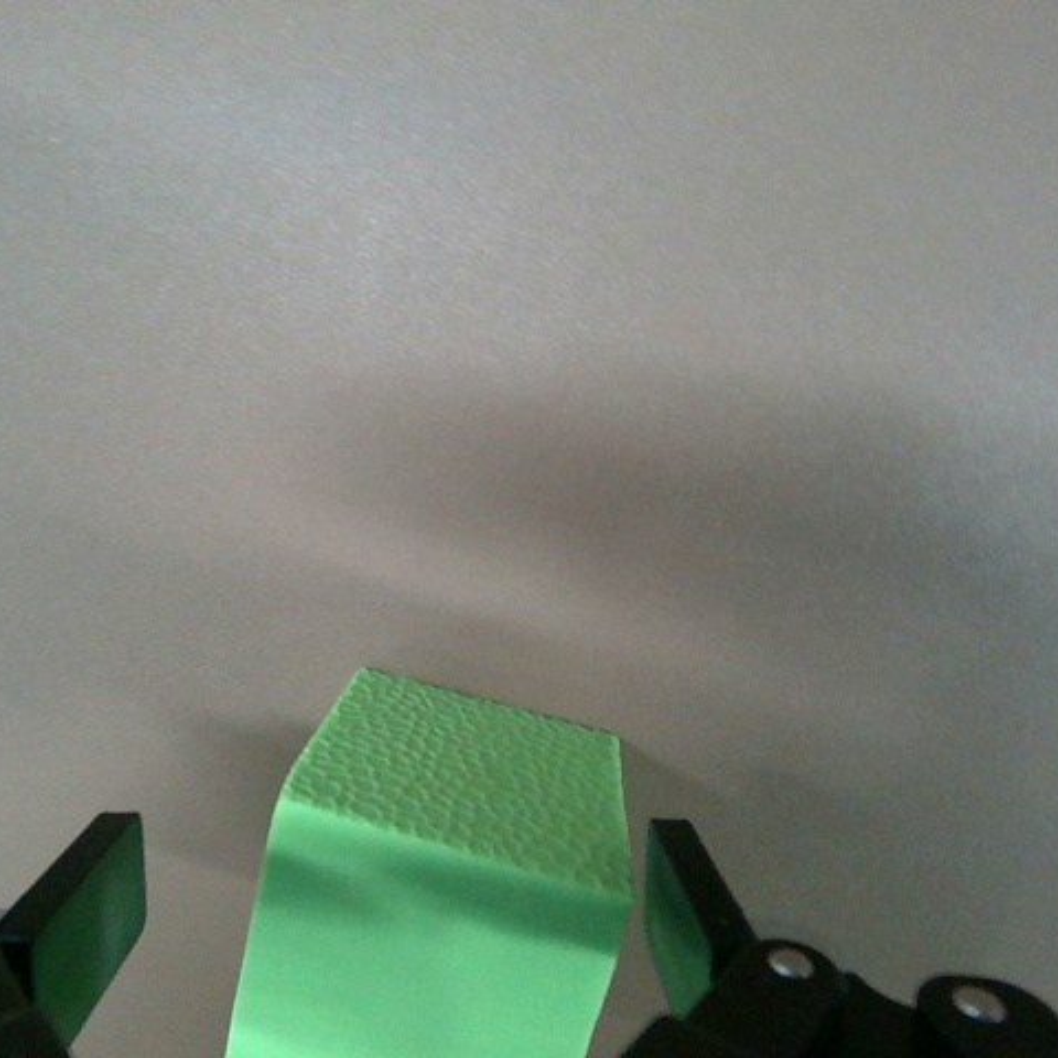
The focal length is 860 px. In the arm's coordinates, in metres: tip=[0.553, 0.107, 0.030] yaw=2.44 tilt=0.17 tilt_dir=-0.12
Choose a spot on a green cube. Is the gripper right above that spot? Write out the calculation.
Green cube: at (437, 882)
Going straight down, the gripper lands at: (396, 861)
Offset right in the image ≈ 0.015 m
Offset up in the image ≈ 0.018 m (as if seen from straight overhead; perspective puts the point's pixel below the landing spot)
Image right, in the arm's axes = (cos(yaw), sin(yaw)) = (cos(2.44), sin(2.44)) = (-0.764, 0.645)
Image up, in the arm's axes = (-sin(yaw), cos(yaw)) = (-0.645, -0.764)
Move = offset right * image right + offset up * image up = 0.015 * (-0.764, 0.645) + 0.018 * (-0.645, -0.764) = (-0.023, -0.004) m
Goal = tip + move = (0.553, 0.107) + (-0.023, -0.004) = (0.530, 0.103) m
Distance to move = sqrt((-0.023)^2 + (-0.004)^2) = 0.023 m
Lined up (within 0.02 m)? 0.023 >= 0.02, so no
